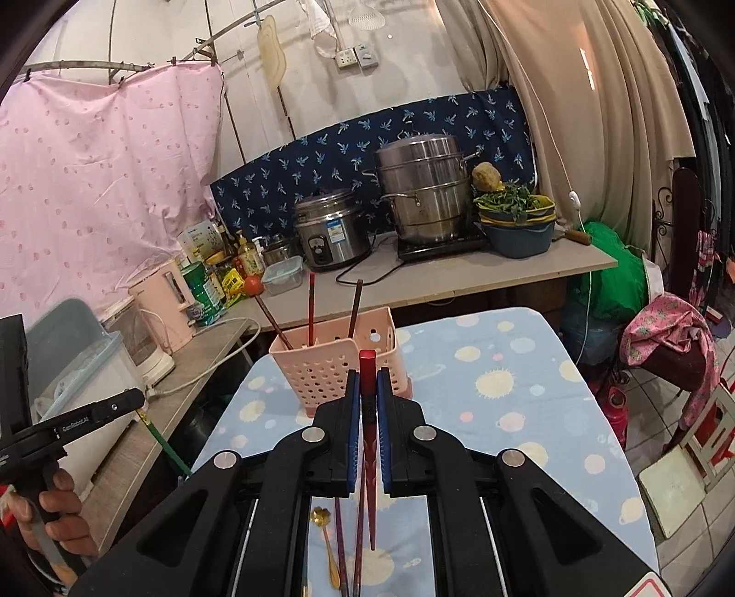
Based on this photo, what's the distance between the surface at column 179, row 189 and the gold spoon at column 326, row 547? Answer: 129.7 cm
Let me know the depth of the surface at column 182, row 448. Answer: 58.1 cm
the depth at the gold spoon at column 326, row 547? Answer: 25.0 cm
The surface at column 393, row 332 and the surface at column 175, row 364: which of them is farther from the lens? Answer: the surface at column 175, row 364
How much distance lies between the surface at column 269, row 134 and the surface at column 330, row 155, point to point? Answer: 37.3 cm
Along the viewing direction, how far away is the surface at column 330, row 155? Answer: 104.6 cm
